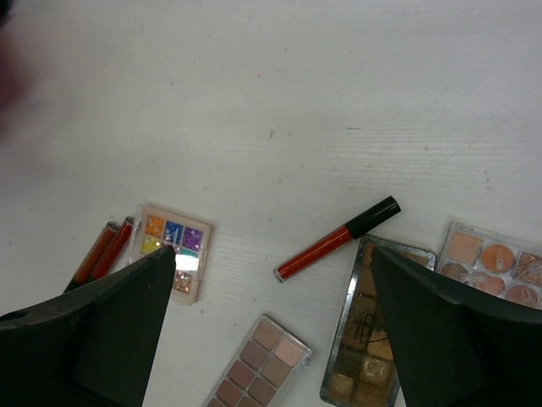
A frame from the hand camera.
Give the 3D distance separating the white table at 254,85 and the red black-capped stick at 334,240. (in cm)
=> The red black-capped stick at 334,240 lies at a distance from the white table at 254,85 of about 13.7 centimetres.
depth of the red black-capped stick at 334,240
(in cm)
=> The red black-capped stick at 334,240 has a depth from the camera of 24.1 centimetres.
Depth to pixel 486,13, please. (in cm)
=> The scene depth at pixel 486,13 is 21.8 centimetres.
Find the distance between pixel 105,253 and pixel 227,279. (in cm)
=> The distance separating pixel 105,253 and pixel 227,279 is roughly 12.0 centimetres.
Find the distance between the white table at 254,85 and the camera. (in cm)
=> Looking through the camera, the white table at 254,85 is about 26.5 centimetres away.
